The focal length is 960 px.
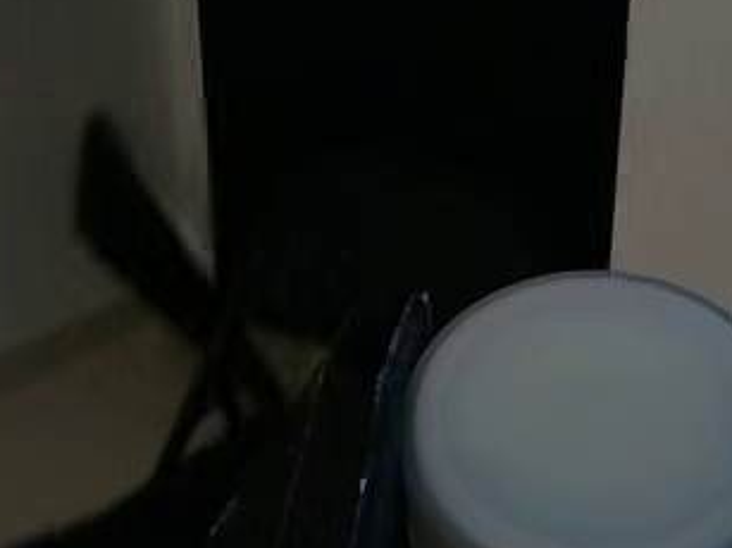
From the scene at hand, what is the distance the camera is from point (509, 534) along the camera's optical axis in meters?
0.07

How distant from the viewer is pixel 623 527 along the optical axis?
0.07m

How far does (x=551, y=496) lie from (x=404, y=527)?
13 mm

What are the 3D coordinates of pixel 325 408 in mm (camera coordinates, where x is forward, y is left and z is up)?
(82, 3, -11)

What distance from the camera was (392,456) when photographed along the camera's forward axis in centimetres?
8.2

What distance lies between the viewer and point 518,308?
0.09 m

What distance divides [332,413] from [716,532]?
0.105 ft

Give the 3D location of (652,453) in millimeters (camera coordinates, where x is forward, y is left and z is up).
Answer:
(78, -24, -15)

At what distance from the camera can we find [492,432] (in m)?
0.08

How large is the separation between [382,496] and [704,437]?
27 mm

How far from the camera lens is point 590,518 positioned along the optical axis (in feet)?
0.24

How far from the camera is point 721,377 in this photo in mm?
83

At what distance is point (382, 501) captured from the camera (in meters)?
0.08

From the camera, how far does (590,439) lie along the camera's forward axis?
80 mm

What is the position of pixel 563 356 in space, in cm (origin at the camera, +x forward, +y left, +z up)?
(8.8, -1.8, -0.8)
